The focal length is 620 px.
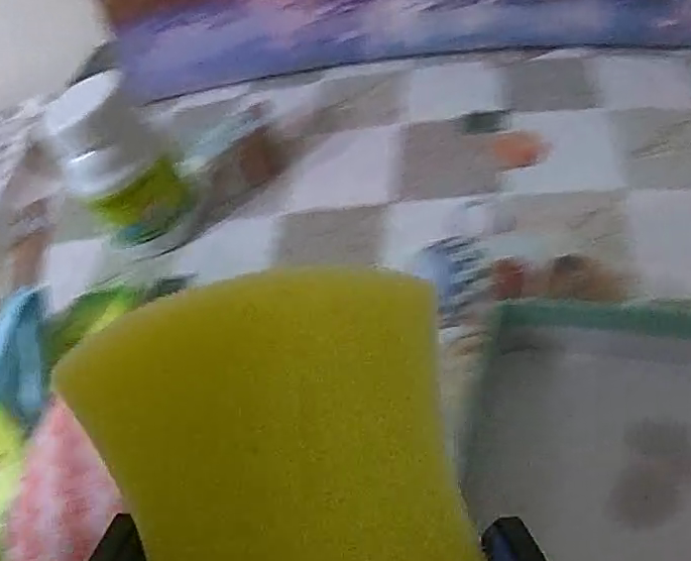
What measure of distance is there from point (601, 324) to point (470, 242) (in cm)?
8.8

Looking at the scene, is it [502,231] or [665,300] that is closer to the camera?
[665,300]

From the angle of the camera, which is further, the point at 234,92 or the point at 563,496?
the point at 234,92

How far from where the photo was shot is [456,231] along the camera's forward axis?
30.6 centimetres

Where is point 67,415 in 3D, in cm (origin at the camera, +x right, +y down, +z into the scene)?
(-10.0, 4.7, 20.3)

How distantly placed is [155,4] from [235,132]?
132mm

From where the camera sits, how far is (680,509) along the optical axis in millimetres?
191

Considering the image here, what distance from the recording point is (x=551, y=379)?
23.9 cm

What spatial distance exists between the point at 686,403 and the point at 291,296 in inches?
7.15

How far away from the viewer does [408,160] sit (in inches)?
13.74

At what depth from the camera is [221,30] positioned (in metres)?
0.437

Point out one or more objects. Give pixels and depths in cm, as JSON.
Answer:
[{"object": "yellow sponge", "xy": [301, 508], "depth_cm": 9.8}]

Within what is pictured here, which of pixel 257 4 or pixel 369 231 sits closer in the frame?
pixel 369 231

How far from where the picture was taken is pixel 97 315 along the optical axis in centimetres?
30.6

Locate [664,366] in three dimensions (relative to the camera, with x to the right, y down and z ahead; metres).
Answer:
(0.131, 0.032, 0.228)

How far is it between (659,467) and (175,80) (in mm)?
434

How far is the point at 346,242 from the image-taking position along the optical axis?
32.2 cm

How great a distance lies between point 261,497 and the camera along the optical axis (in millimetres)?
98
